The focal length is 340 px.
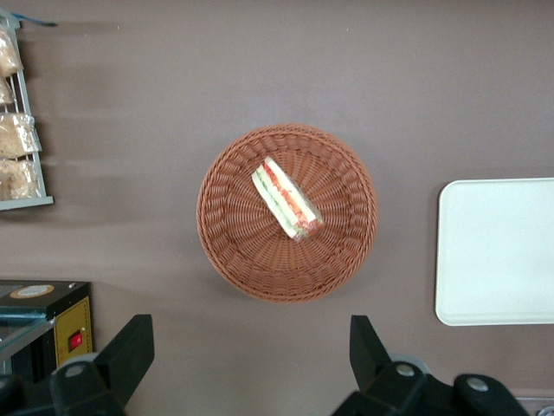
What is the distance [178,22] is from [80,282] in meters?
0.493

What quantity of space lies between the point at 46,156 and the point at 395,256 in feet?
2.132

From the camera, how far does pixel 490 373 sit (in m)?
0.631

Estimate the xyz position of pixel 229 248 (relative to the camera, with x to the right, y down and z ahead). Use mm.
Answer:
(-87, 62, 589)

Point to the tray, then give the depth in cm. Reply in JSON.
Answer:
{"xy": [497, 250], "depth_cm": 59.9}

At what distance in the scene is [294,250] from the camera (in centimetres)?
59.7

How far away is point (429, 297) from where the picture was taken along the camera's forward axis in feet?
2.014

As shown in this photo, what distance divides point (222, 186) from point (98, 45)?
0.321 metres

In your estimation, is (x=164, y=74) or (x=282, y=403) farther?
(x=282, y=403)

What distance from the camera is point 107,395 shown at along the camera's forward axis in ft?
0.288

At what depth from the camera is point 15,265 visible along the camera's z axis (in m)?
0.622

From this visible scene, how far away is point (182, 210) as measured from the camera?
60.2 cm

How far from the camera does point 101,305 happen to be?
24.75 inches

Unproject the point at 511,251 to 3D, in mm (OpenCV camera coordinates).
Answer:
(416, 70, 598)

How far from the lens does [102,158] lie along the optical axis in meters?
0.593

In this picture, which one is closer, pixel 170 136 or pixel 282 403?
pixel 170 136

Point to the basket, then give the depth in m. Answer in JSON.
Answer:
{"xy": [227, 250], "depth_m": 0.583}

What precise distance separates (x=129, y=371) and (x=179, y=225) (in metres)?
0.498
